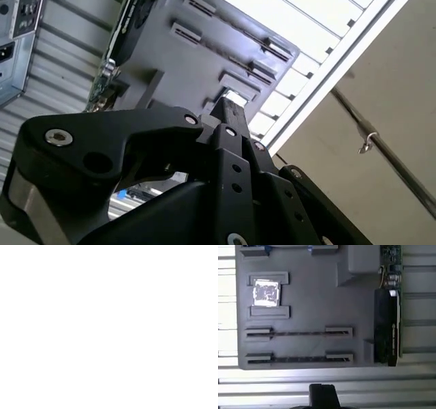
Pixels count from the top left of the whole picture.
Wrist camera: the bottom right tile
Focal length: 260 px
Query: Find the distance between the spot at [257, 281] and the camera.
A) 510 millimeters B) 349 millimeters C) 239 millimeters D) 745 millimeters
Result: B)
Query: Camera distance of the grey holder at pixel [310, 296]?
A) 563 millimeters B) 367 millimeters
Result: B)
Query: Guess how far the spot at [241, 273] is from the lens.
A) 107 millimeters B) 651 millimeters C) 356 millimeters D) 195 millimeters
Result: C)
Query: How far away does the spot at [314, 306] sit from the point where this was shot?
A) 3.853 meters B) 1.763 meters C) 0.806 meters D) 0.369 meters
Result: D)
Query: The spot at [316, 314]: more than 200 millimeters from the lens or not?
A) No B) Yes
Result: B)
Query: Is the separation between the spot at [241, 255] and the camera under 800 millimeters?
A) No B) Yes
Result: B)
